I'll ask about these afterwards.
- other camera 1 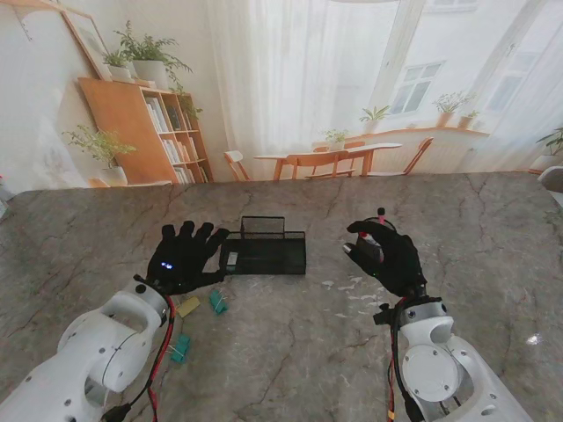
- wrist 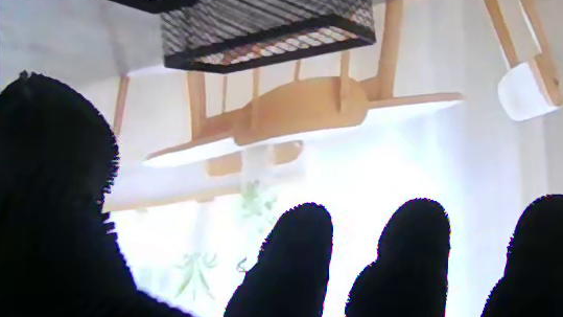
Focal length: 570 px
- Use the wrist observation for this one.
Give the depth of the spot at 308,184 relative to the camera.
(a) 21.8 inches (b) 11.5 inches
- a
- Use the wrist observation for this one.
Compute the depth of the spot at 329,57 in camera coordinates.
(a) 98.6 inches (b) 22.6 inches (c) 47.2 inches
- b
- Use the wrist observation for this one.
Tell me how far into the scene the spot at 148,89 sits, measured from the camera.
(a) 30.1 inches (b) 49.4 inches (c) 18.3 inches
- a
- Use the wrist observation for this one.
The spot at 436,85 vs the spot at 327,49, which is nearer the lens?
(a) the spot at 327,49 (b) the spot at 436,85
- a
